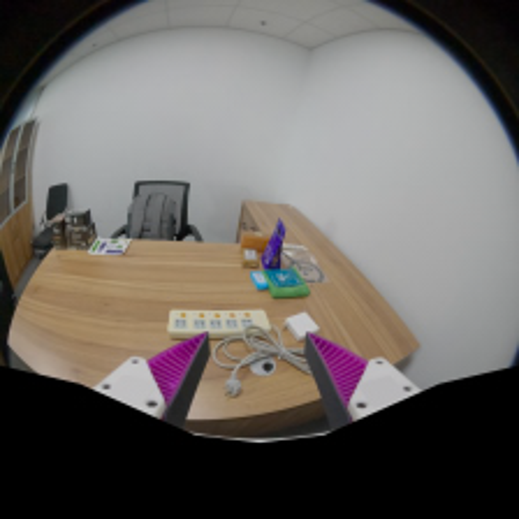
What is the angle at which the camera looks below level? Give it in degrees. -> 31 deg
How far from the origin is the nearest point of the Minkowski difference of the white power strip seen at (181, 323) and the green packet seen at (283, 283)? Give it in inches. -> 4.7 inches
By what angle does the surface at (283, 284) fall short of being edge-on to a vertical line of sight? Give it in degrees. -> 85 deg
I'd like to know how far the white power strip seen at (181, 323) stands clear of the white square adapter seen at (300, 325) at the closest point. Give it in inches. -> 2.4 inches
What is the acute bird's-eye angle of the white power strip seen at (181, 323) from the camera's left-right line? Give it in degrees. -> 14 deg
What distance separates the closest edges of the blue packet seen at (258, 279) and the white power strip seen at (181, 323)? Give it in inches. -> 5.8 inches
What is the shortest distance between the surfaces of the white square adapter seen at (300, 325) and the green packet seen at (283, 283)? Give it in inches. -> 4.0 inches
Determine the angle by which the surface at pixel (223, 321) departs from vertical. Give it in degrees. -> 89 deg
